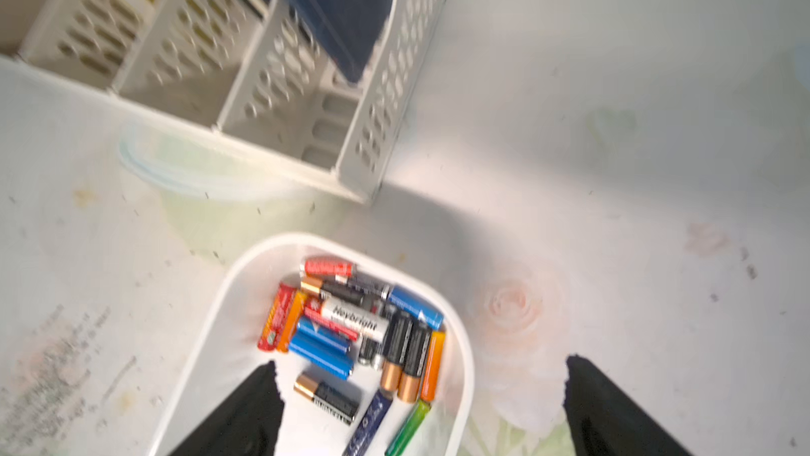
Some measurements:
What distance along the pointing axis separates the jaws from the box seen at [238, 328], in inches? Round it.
4 in
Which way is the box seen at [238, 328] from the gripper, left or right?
Left
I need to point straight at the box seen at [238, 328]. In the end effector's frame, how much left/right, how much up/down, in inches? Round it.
Left: 5 in / down: 4 in
